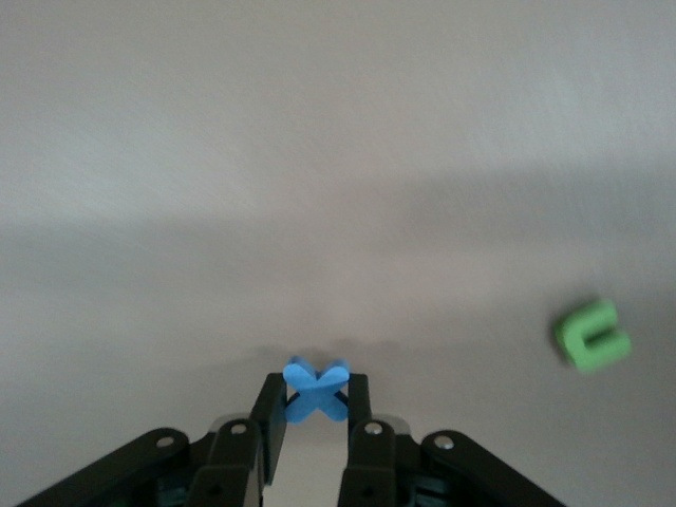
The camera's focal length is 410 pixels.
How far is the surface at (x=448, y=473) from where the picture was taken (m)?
roughly 0.101 meters

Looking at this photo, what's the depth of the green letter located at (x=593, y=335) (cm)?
roughly 17.0 centimeters

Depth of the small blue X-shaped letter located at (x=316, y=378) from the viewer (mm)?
roughly 155 millimeters

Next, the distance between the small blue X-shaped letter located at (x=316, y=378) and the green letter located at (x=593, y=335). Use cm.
roughly 11.7 centimeters

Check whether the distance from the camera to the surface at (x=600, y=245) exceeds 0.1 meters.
yep

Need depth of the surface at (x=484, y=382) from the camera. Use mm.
roughly 179 millimeters

